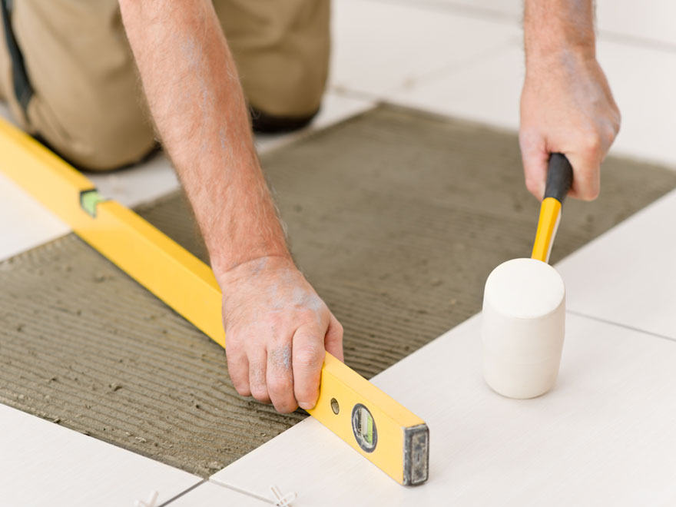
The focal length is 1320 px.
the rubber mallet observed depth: 109.1 cm
